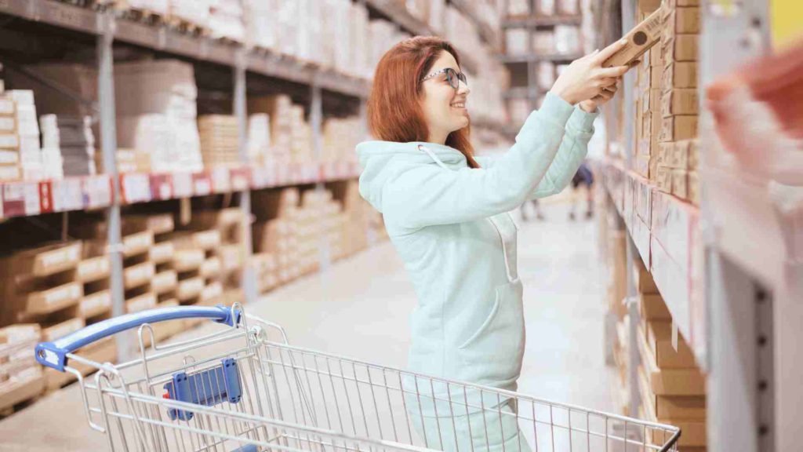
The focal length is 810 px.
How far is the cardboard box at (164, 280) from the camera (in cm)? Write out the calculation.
Edges: (151, 282), (177, 282)
Physical size ≈ 15.4 cm
Apparent size = 177 − 151 = 26 px
Depth = focal length × physical size / apparent size = 810 × 15.4 / 26 = 479.8 cm
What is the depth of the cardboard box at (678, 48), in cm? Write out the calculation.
Edges: (662, 49), (698, 49)
Physical size ≈ 5.4 cm
Apparent size = 698 − 662 = 36 px
Depth = focal length × physical size / apparent size = 810 × 5.4 / 36 = 121.5 cm
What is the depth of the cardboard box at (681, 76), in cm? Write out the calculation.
Edges: (661, 74), (697, 74)
Physical size ≈ 5.5 cm
Apparent size = 697 − 661 = 36 px
Depth = focal length × physical size / apparent size = 810 × 5.5 / 36 = 123.8 cm
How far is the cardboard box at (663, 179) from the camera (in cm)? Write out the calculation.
Edges: (664, 165), (663, 191)
Physical size ≈ 4.0 cm
Apparent size = √((664 − 663)² + (191 − 165)²) = 26 px
Depth = focal length × physical size / apparent size = 810 × 4.0 / 26 = 124.6 cm
